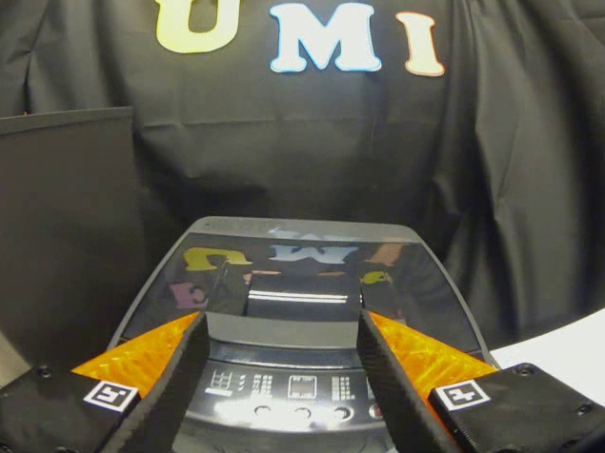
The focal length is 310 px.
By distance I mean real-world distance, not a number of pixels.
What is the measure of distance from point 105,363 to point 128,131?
15.89 inches

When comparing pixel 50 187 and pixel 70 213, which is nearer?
pixel 50 187

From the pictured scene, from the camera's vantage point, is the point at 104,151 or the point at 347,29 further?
the point at 347,29

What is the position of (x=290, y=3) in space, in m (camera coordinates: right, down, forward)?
(-0.032, -0.842, 0.778)

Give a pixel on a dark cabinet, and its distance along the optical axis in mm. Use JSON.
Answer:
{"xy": [24, 242], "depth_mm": 199}

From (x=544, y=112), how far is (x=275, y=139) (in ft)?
2.777

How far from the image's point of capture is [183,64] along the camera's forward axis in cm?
80.3

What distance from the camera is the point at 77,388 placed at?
0.063 metres

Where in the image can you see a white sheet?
(600,351)

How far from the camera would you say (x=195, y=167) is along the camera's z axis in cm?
89.3

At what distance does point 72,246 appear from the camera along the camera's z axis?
279 mm

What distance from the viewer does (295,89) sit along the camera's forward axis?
34.33 inches

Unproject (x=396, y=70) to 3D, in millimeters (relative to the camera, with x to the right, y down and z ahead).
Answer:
(324, -588, 888)

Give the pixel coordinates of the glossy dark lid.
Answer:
[300,256]

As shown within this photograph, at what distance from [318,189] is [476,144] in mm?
553

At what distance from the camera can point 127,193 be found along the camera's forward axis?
0.403 metres

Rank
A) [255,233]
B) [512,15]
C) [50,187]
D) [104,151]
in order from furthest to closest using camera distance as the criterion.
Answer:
1. [512,15]
2. [255,233]
3. [104,151]
4. [50,187]

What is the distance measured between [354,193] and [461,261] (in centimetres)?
48.6

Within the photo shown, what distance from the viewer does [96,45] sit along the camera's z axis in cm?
69.8

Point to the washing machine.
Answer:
(295, 299)

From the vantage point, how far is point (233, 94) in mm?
857
